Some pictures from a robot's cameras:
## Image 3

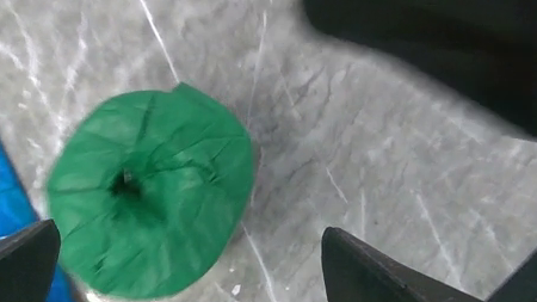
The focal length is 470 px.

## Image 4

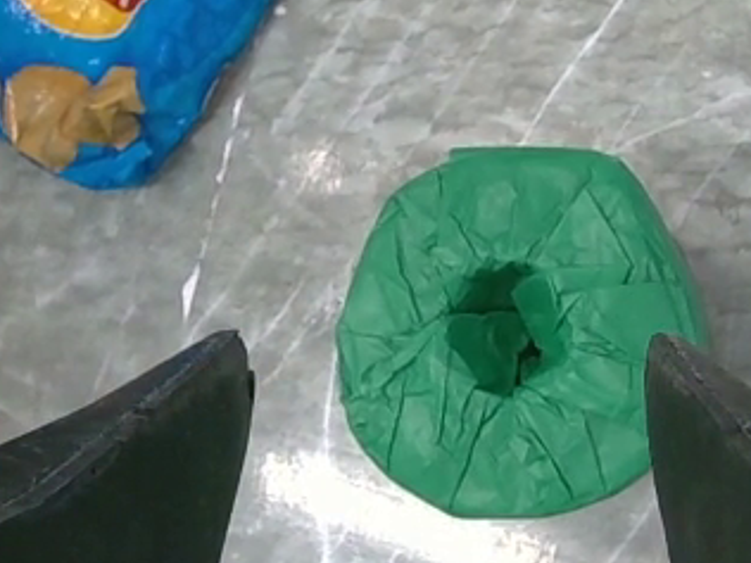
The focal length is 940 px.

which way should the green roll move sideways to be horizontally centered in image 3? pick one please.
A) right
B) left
A) right
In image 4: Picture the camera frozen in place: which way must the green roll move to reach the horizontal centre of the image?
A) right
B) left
B) left
